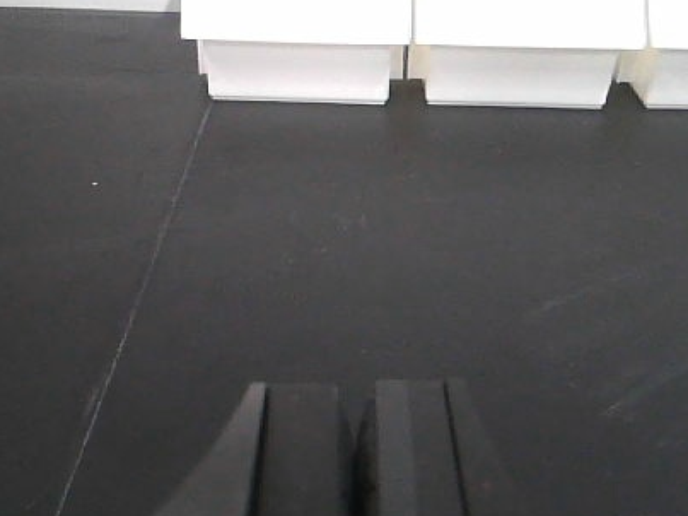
- I want the one farther from the camera, pixel (108, 35) or pixel (350, 298). Reply in plain English.
- Of pixel (108, 35) and pixel (350, 298), the more remote from the camera is pixel (108, 35).
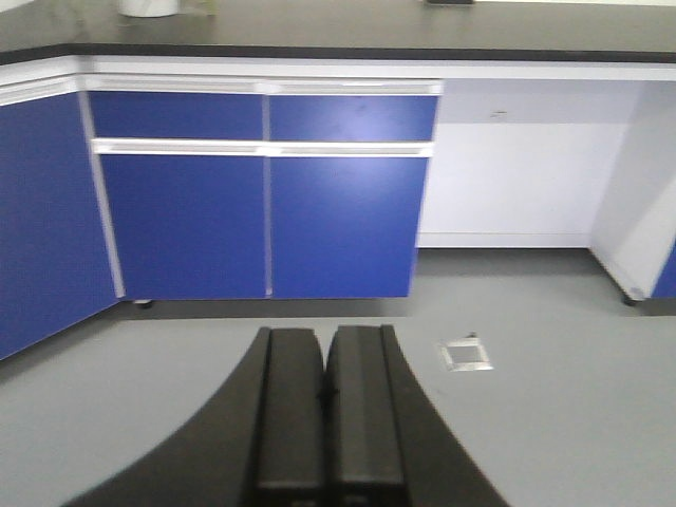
- I want the one farther from the camera, pixel (625, 477) or pixel (117, 380). Reply in plain English.
- Of pixel (625, 477) and pixel (117, 380), the more remote from the camera is pixel (117, 380).
